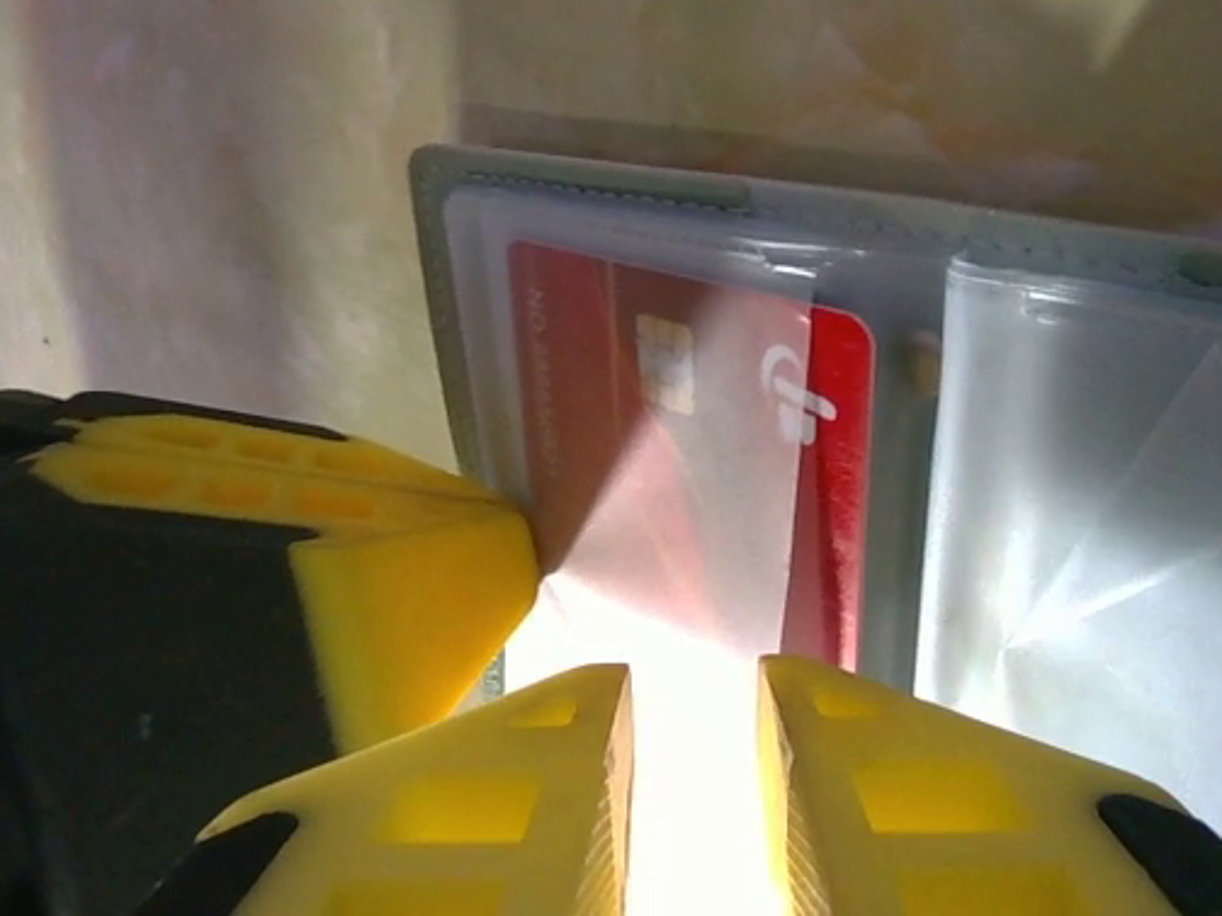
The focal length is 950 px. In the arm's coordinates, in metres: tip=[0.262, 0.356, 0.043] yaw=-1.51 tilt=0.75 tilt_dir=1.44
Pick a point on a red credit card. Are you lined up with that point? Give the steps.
Red credit card: pixel (666, 402)
Going straight down, the gripper lands at: (807, 620)
Gap right in the image ≈ -0.019 m
Gap up in the image ≈ 0.022 m
Image right, in the arm's axes = (cos(yaw), sin(yaw)) = (cos(-1.51), sin(-1.51)) = (0.061, -0.998)
Image up, in the arm's axes = (-sin(yaw), cos(yaw)) = (0.998, 0.061)
Move = gap right × image right + gap up × image up = -0.019 × (0.061, -0.998) + 0.022 × (0.998, 0.061) = (0.021, 0.020) m
New position = tip + move = (0.262, 0.356) + (0.021, 0.020) = (0.283, 0.376) m
Length of the move = √(0.021² + 0.020²) = 0.029 m
Lined up (within 0.02 m)? 0.029 ≥ 0.02, so no
